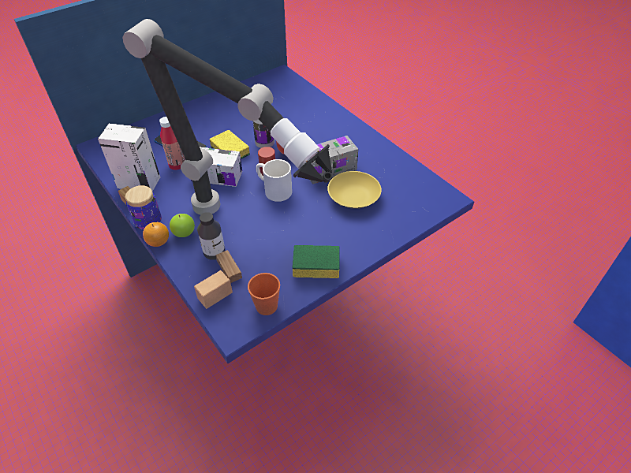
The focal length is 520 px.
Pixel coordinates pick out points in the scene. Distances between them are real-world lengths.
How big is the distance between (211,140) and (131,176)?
0.26 meters

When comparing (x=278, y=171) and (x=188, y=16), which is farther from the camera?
(x=188, y=16)

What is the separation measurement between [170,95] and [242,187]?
1.186ft

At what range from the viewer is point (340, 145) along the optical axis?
1.40 m

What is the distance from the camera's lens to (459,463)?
60.47 inches

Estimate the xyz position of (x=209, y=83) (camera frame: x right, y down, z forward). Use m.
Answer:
(-0.220, -0.316, 1.068)

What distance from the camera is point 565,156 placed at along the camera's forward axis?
8.141ft

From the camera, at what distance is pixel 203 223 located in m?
1.16

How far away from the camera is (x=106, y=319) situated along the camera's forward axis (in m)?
1.88

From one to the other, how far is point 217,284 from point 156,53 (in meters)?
0.49

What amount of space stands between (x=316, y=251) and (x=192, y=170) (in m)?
0.35

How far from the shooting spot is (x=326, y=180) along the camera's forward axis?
3.570 ft

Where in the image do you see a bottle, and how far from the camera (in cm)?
(170,145), 139.3 cm

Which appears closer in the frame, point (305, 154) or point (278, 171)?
point (305, 154)

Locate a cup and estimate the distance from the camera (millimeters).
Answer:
[264,289], 1141 millimeters

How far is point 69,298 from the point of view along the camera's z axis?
194.3cm

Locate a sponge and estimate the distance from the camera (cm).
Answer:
[229,143], 148.4 cm

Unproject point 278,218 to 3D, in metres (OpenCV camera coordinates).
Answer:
(-0.096, -0.046, 1.327)

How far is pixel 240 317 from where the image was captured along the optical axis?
1128 millimetres

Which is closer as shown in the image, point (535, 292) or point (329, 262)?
point (329, 262)
